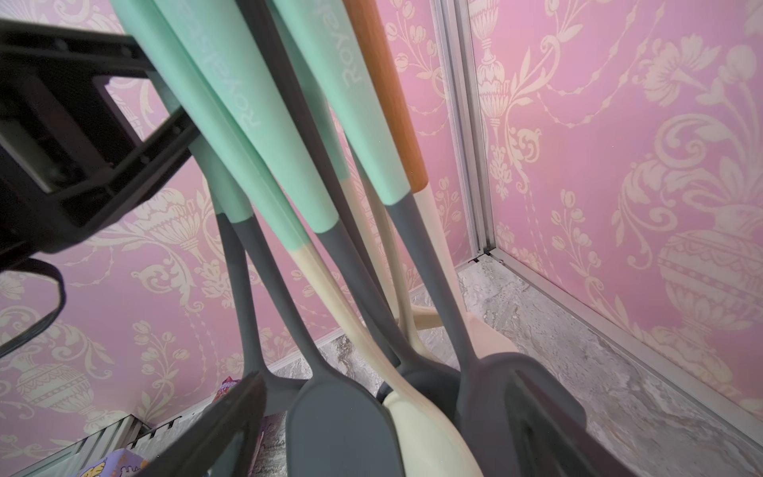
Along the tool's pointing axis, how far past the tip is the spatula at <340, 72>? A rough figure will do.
About 1 in

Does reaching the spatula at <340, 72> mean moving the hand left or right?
Left

